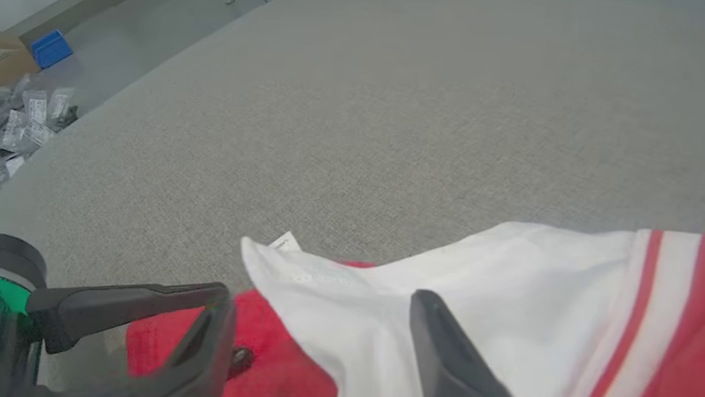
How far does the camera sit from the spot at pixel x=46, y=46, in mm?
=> 1266 mm
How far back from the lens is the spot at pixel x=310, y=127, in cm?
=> 29.7 cm
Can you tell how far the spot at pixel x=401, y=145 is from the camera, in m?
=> 0.261 m
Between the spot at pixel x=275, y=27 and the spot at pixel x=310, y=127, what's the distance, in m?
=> 0.206 m
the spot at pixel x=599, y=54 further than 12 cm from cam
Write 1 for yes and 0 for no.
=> 1
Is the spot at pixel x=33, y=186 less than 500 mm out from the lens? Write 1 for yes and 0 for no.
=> 1
